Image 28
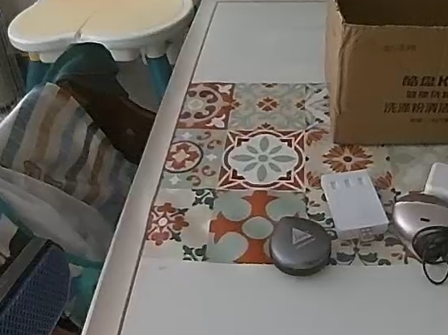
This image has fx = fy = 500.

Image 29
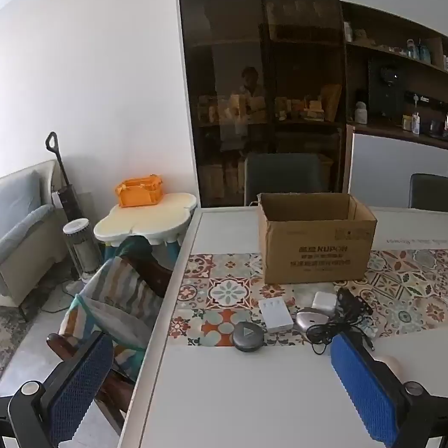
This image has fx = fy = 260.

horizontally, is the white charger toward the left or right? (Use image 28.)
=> right
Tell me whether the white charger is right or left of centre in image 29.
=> right
